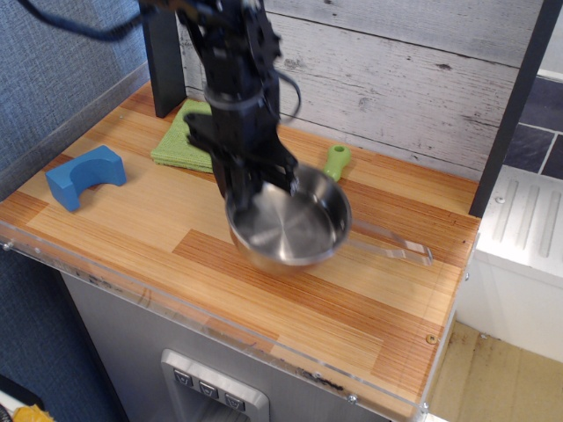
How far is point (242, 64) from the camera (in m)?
0.330
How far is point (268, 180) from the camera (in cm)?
39.7
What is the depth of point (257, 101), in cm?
35.4
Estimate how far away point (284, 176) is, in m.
0.391
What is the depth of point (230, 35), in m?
0.338
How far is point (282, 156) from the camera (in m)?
0.379
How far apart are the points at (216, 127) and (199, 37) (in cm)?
6.7
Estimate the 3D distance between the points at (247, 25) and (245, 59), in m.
0.028
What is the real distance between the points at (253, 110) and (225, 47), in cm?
5.1
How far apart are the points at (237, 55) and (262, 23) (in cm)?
2.4
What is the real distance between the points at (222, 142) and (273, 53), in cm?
7.6
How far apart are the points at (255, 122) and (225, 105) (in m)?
0.034
